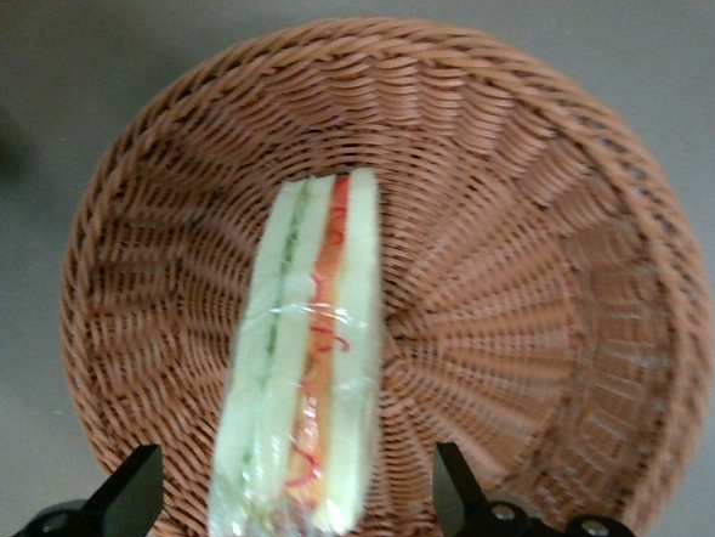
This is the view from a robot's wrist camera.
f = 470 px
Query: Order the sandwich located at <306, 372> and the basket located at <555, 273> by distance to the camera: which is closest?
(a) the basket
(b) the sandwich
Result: b
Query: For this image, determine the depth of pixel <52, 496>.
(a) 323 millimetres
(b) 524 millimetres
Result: a
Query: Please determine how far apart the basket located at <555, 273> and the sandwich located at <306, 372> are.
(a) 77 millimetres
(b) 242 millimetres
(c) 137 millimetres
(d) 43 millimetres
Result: c
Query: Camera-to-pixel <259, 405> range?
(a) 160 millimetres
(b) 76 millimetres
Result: a
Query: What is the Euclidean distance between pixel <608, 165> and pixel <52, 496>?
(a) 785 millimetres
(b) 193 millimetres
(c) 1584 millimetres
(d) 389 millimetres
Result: d
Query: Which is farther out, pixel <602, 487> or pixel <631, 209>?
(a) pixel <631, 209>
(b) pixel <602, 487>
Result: b
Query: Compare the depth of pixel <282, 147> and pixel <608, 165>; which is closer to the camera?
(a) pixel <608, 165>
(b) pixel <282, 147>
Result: a
